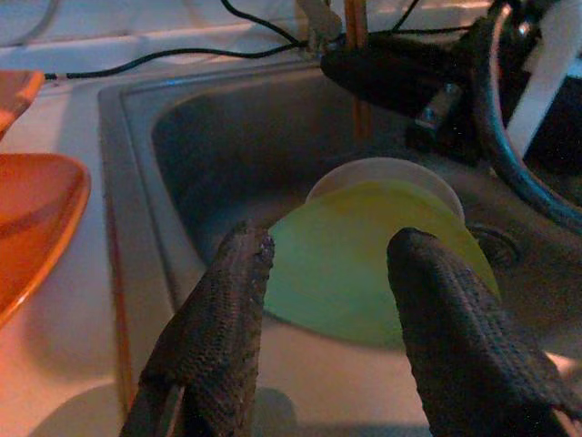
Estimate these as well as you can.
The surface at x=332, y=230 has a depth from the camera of 14.0 in.
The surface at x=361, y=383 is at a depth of 4.5 in.
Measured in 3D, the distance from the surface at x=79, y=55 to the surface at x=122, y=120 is 6.1 in.
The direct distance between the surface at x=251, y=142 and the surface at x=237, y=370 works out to 15.0 in.
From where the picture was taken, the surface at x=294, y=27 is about 18.3 in away.
